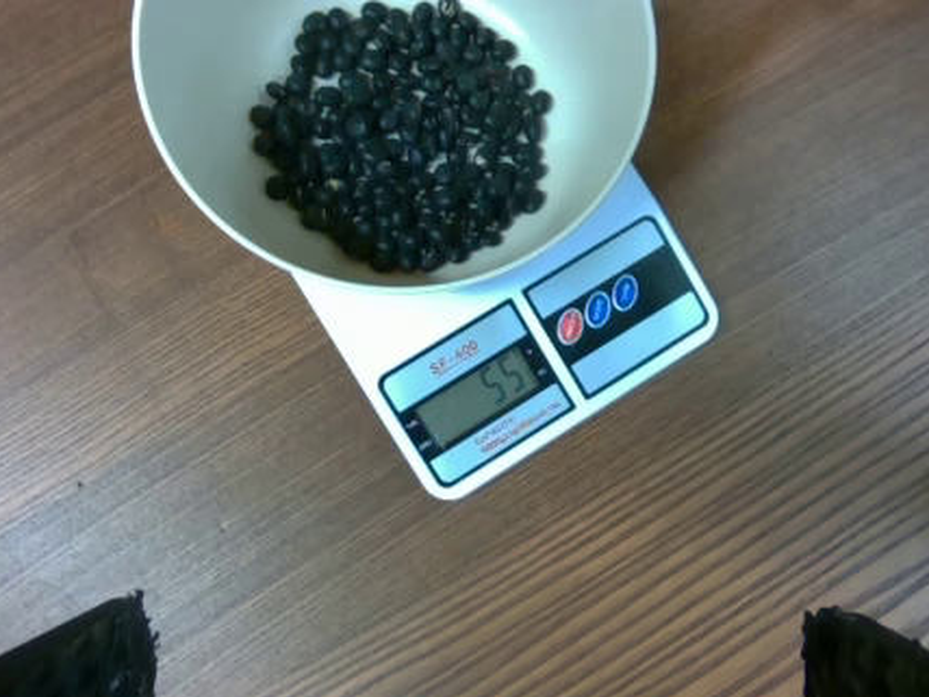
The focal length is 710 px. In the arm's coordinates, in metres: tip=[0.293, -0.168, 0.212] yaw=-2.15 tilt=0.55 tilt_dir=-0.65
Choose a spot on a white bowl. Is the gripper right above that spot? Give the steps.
White bowl: pixel (213, 44)
Going straight down, the gripper lands at: (471, 512)
Offset right in the picture ≈ -0.097 m
Offset up in the picture ≈ 0.173 m
Picture right, in the arm's axes = (cos(yaw), sin(yaw)) = (cos(-2.15), sin(-2.15)) = (-0.547, -0.837)
Picture up, in the arm's axes = (-sin(yaw), cos(yaw)) = (0.837, -0.547)
Move = offset right × picture right + offset up × picture up = -0.097 × (-0.547, -0.837) + 0.173 × (0.837, -0.547) = (0.198, -0.013) m
Goal = tip + move = (0.293, -0.168) + (0.198, -0.013) = (0.491, -0.181) m
Distance to move = √(0.198² + (-0.013)²) = 0.198 m
Lined up (within 0.02 m)? 0.198 ≥ 0.02, so no
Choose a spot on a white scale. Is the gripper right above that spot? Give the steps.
White scale: pixel (487, 365)
Going straight down, the gripper lands at: (471, 512)
Offset right in the picture ≈ 0.006 m
Offset up in the picture ≈ 0.064 m
Picture right, in the arm's axes = (cos(yaw), sin(yaw)) = (cos(-2.15), sin(-2.15)) = (-0.547, -0.837)
Picture up, in the arm's axes = (-sin(yaw), cos(yaw)) = (0.837, -0.547)
Move = offset right × picture right + offset up × picture up = 0.006 × (-0.547, -0.837) + 0.064 × (0.837, -0.547) = (0.050, -0.040) m
Goal = tip + move = (0.293, -0.168) + (0.050, -0.040) = (0.343, -0.208) m
Distance to move = √(0.050² + (-0.040)²) = 0.064 m
Lined up (within 0.02 m)? 0.064 ≥ 0.02, so no
